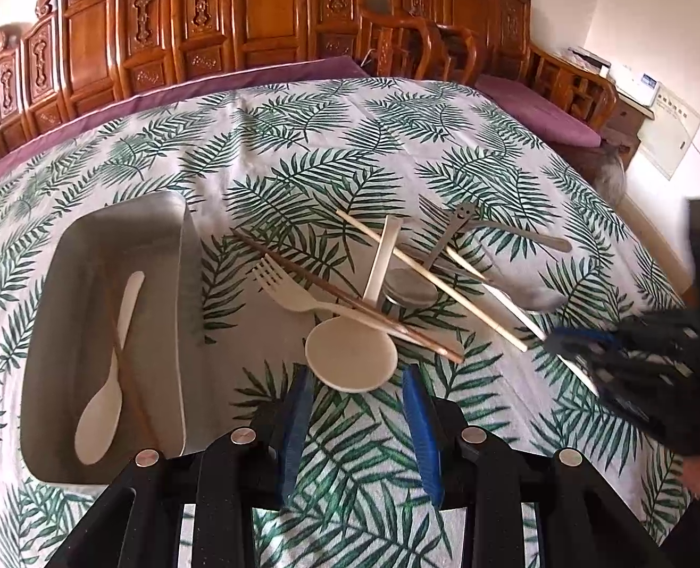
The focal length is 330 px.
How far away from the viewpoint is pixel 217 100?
1.513 ft

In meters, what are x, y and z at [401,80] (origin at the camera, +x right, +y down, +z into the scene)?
(0.097, -0.399, 0.545)

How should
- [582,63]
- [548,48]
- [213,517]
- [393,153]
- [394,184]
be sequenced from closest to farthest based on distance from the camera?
[213,517] → [394,184] → [393,153] → [582,63] → [548,48]

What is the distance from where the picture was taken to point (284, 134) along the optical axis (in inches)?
15.05

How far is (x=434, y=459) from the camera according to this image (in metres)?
0.074

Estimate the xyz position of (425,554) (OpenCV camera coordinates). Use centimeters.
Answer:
(4.1, 14.9, 13.1)

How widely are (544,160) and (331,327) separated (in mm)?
438

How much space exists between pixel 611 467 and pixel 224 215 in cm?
38.6

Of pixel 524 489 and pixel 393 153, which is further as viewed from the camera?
pixel 393 153

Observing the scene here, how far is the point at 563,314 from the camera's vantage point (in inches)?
9.39

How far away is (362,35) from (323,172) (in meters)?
0.992

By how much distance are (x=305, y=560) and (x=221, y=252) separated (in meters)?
0.231

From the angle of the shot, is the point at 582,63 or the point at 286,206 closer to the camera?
the point at 286,206

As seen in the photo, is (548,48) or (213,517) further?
(548,48)

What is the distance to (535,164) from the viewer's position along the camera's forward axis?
400 mm

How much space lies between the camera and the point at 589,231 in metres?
0.314

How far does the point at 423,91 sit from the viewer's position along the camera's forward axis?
529mm

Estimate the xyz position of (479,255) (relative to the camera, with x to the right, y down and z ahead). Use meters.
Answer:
(0.113, -0.025, 0.270)

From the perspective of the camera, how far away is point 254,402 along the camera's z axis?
0.182m

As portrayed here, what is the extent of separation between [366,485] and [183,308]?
0.142 metres

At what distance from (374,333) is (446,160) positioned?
0.868ft

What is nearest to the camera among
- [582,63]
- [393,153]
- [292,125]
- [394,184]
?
[394,184]

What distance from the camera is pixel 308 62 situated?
0.948 metres
